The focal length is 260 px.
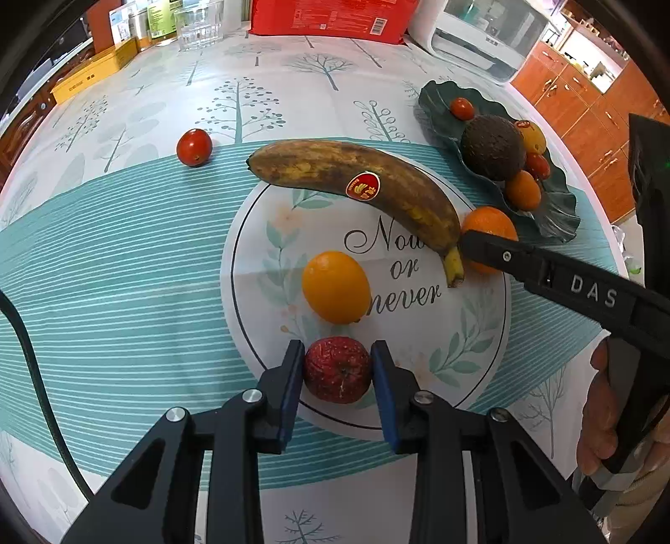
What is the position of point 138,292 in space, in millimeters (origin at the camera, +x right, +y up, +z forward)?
(-115, -5, 121)

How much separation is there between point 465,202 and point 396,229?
0.081 m

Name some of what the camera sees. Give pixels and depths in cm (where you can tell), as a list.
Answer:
- black cable (36, 379)
- tree-print tablecloth (260, 96): 19.4 cm
- tabletop (125, 260): 12.5 cm
- yellow box (94, 75)
- clear ribbed glass (199, 23)

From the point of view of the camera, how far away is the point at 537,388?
0.146m

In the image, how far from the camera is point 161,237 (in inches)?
5.30

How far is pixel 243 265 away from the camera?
139 mm

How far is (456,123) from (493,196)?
104 millimetres

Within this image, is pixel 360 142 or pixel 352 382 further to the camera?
pixel 360 142

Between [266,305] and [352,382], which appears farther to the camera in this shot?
[266,305]

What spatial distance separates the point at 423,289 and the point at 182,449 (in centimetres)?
14.8

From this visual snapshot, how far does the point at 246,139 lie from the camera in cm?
17.1

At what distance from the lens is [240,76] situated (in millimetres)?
205

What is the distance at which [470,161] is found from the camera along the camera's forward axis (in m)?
0.174

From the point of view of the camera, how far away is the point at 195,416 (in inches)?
2.78

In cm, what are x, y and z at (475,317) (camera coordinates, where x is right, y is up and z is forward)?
(9.6, -2.3, 15.5)

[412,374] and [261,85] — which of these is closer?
[412,374]

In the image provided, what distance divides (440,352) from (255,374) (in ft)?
0.350

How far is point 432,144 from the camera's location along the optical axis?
20.9 centimetres
